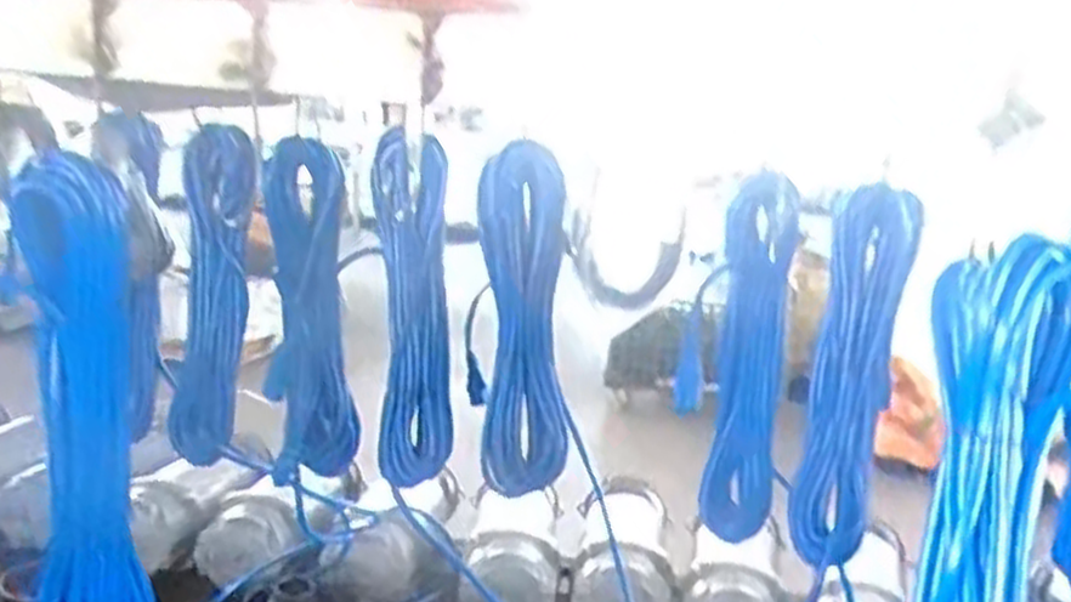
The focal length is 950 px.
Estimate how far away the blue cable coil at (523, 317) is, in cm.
96.3
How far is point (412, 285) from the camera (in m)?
0.928
